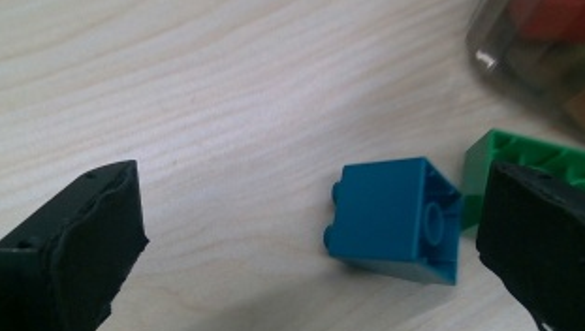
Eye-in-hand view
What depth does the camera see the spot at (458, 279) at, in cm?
14.2 centimetres
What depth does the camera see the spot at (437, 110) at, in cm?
16.5 centimetres
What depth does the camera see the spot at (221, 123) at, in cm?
16.0 centimetres
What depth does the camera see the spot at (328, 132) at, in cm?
16.0 centimetres
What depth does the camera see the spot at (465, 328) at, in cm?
13.7 centimetres
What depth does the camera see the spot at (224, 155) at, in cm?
15.5 centimetres
